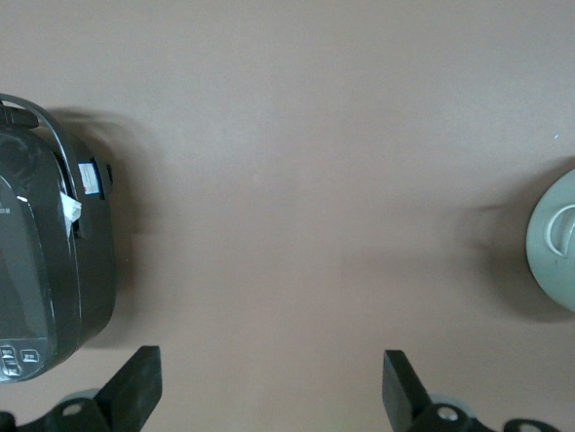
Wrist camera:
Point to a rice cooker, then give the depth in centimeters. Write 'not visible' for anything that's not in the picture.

column 35, row 262, 46.2 cm

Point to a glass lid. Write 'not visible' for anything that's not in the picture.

not visible

